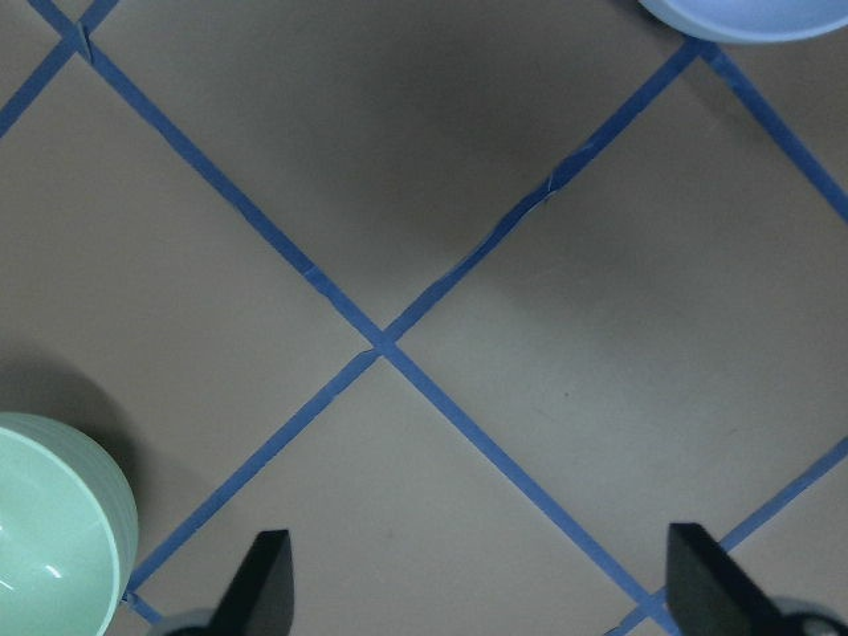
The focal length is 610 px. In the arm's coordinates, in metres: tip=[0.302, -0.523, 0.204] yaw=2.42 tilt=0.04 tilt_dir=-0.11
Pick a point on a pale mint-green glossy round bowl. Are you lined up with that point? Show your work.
Pale mint-green glossy round bowl: pixel (69, 517)
Spot straight below the gripper: (462, 371)
Offset right in the picture ≈ -0.240 m
Offset up in the picture ≈ -0.086 m
Picture right, in the arm's axes = (cos(yaw), sin(yaw)) = (cos(2.42), sin(2.42)) = (-0.751, 0.661)
Picture up, in the arm's axes = (-sin(yaw), cos(yaw)) = (-0.661, -0.751)
Move = offset right × picture right + offset up × picture up = -0.240 × (-0.751, 0.661) + (-0.086) × (-0.661, -0.751) = (0.237, -0.094) m
New position = tip + move = (0.302, -0.523) + (0.237, -0.094) = (0.539, -0.617) m
Length of the move = √(0.237² + (-0.094)²) = 0.255 m
Lined up (within 0.02 m)? 0.255 ≥ 0.02, so no
